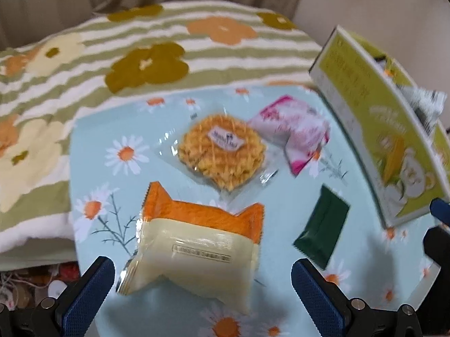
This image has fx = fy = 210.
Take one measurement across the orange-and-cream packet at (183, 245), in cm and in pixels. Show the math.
True size ≈ 10.6 cm
Endpoints: (136, 237), (258, 259)
Size in the image = √((258 − 136)² + (259 − 237)²) = 124 px
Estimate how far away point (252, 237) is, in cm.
17.5
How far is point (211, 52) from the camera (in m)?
0.588
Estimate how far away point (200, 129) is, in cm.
21.9
